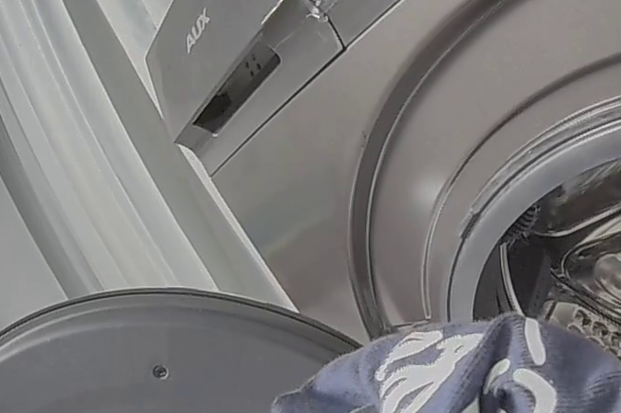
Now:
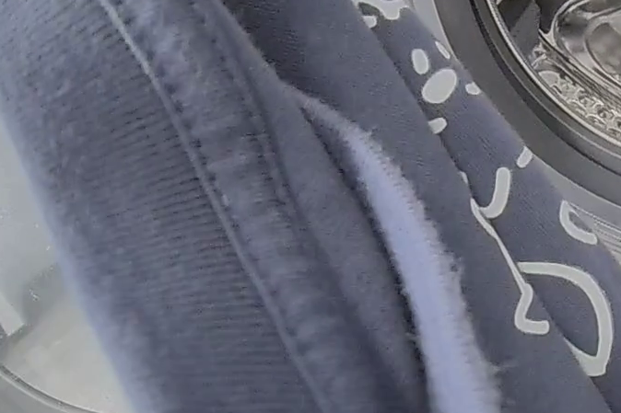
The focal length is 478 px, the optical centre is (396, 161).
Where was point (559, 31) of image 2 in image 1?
[569, 270]
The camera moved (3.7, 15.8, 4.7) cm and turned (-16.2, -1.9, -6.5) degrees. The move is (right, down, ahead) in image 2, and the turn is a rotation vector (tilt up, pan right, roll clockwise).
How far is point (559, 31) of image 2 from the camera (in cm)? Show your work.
Same point in image 1: (569, 270)
Lens distortion: too large to triangulate
Depth ≈ 56.1 cm
